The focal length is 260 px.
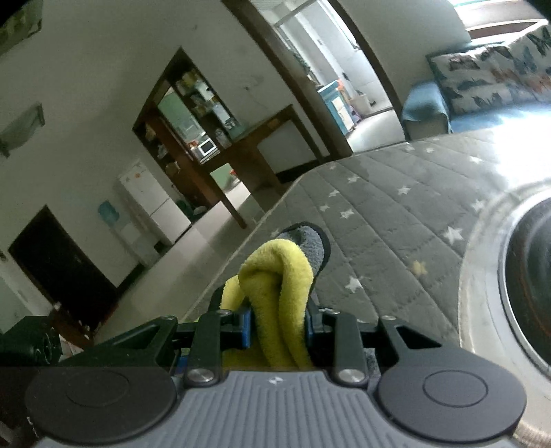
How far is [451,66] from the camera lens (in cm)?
99.8

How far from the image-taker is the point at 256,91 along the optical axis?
2201 millimetres

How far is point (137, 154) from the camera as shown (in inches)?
147.50

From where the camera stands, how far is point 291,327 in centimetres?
9.6

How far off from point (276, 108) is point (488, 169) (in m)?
2.31

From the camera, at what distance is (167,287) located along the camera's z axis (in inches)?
105.85

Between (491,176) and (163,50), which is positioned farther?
(163,50)

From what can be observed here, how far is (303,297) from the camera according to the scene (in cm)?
10.1

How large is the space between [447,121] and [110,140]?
4.50 m

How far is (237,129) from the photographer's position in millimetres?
2526

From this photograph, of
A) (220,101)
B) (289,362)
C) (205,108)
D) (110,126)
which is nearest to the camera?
(289,362)

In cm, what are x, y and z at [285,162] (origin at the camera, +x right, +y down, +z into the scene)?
(11.0, -81.6, 266.6)

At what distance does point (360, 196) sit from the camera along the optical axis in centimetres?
41.1

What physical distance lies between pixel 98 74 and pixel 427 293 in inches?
169.94

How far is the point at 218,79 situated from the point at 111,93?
7.114 feet

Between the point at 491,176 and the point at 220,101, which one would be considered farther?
the point at 220,101

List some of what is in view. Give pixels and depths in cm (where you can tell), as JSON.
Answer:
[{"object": "yellow cloth", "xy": [279, 276], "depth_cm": 11.7}, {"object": "round dark inset disc", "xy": [527, 276]}]

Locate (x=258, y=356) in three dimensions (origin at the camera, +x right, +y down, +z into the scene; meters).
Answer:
(-0.007, 0.051, 0.103)
